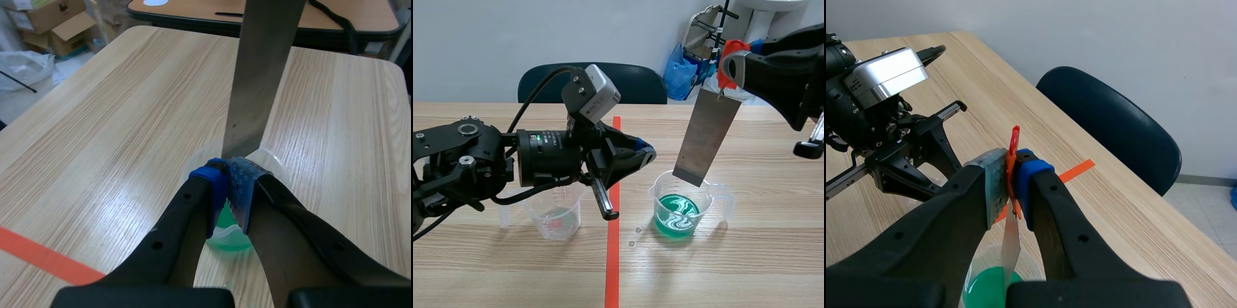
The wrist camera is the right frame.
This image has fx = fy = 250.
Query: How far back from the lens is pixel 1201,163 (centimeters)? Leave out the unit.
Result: 142.6
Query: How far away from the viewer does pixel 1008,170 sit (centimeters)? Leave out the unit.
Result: 12.1
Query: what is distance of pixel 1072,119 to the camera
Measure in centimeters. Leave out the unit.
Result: 63.4
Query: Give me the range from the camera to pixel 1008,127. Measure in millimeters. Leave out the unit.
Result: 569
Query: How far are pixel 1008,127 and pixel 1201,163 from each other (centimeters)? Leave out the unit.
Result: 133.5
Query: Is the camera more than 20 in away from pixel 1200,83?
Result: Yes
